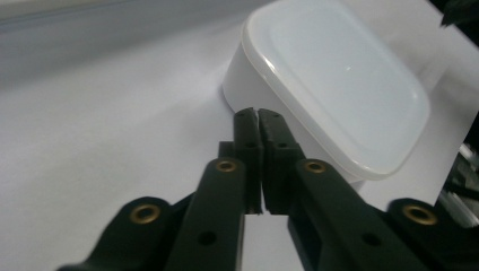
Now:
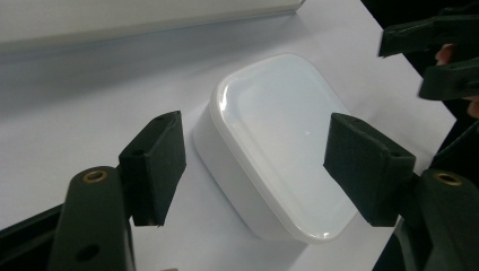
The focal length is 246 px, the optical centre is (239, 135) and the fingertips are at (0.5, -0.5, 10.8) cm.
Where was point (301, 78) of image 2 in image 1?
[332, 15]
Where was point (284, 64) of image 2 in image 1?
[312, 2]
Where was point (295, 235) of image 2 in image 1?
[354, 172]
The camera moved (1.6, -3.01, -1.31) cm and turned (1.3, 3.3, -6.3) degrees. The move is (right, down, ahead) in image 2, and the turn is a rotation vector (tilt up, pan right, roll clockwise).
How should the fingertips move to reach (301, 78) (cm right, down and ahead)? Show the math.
In image 1: (332, 15)
Lens distortion: small
With the camera's turn undone = (332, 15) rotated by (-1.3, -3.3, 6.3) degrees = (327, 34)
Shift in y = 34 - 78 = -44 px
Pixels from centre = 34 - 135 = -101 px
Depth = (focal length × move down - pixels from centre × move ahead) / shift = (246 × (-3.01) - (-101) × (-1.31)) / (-44) = (-740.46 - 132.31) / (-44) = -872.77 / (-44) = 19.8 cm
Right of the camera = (x - centre x) × depth / focal length = (301 - 239) × 19.8 / 246 = 5.0 cm
Down from the camera = (y - centre y) × depth / focal length = (78 - 135) × 19.8 / 246 = -4.6 cm
Offset = (right, down, depth) - fingertips = (5.0, -4.6, 19.8) - (0.5, -0.5, 10.8) = (4.5, -4.1, 9.0) cm
Between the fingers? no
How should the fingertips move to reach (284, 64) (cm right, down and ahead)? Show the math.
In image 1: (312, 2)
Lens distortion: small
With the camera's turn undone = (312, 2) rotated by (-1.3, -3.3, 6.3) degrees = (309, 19)
Shift in y = 19 - 64 = -45 px
Pixels from centre = 19 - 135 = -116 px
Depth = (focal length × move down - pixels from centre × move ahead) / shift = (246 × (-3.01) - (-116) × (-1.31)) / (-45) = (-740.46 - 151.96) / (-45) = -892.42 / (-45) = 19.8 cm
Right of the camera = (x - centre x) × depth / focal length = (284 - 239) × 19.8 / 246 = 3.6 cm
Down from the camera = (y - centre y) × depth / focal length = (64 - 135) × 19.8 / 246 = -5.7 cm
Offset = (right, down, depth) - fingertips = (3.6, -5.7, 19.8) - (0.5, -0.5, 10.8) = (3.1, -5.2, 9.0) cm
Between the fingers? no
